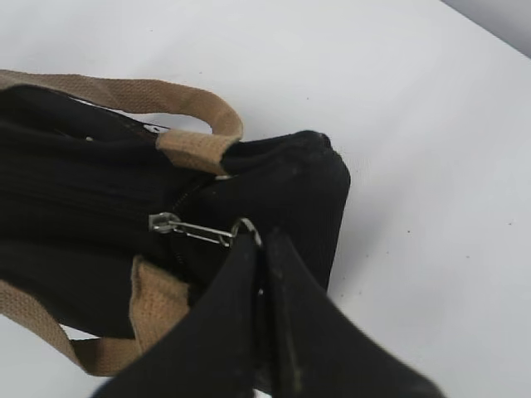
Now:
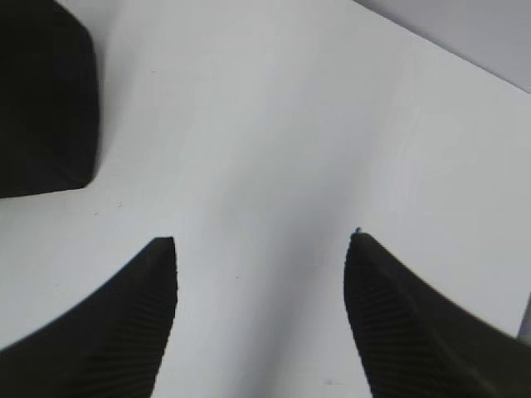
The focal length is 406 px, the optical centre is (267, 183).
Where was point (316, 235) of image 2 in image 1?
out of view
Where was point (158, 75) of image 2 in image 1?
[415, 233]
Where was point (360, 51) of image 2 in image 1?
out of view
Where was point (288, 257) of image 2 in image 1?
out of view
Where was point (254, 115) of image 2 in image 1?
out of view
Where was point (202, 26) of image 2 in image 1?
[495, 180]
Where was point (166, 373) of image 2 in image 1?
out of view
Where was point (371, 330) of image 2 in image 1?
on the gripper
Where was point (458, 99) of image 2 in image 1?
out of view
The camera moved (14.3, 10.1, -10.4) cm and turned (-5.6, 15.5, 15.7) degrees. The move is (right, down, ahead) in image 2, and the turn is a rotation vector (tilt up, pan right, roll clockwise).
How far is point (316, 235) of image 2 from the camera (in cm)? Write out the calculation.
In image 1: out of view, so can't triangulate
Depth ≈ 43.6 cm
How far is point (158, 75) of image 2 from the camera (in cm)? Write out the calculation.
In image 1: (415, 233)
Lens distortion: small
Without the rotation = (415, 233) rotated by (5.6, -15.5, -15.7) degrees = (302, 167)
Disparity in x = 302 − 158 = 144 px
Pixels from centre = 302 − 267 = 35 px
Depth = (focal length × move right − pixels from centre × move ahead) ÷ disparity = (406 × 14.3 − 35 × (-10.4)) ÷ 144 = (5805.8 − (-364)) ÷ 144 = 6169.8 ÷ 144 = 42.8 cm
